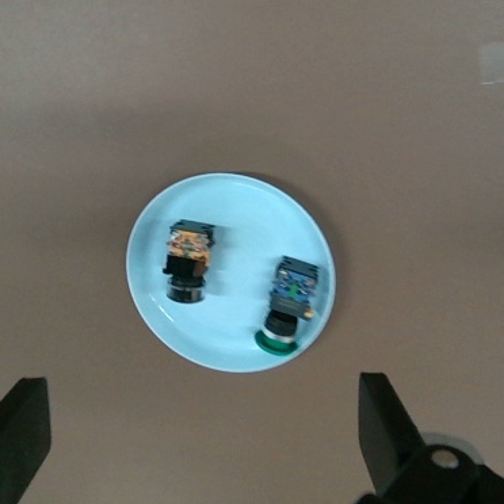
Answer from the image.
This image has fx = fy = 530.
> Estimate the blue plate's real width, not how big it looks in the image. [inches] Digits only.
7.3
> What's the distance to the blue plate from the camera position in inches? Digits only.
17.8
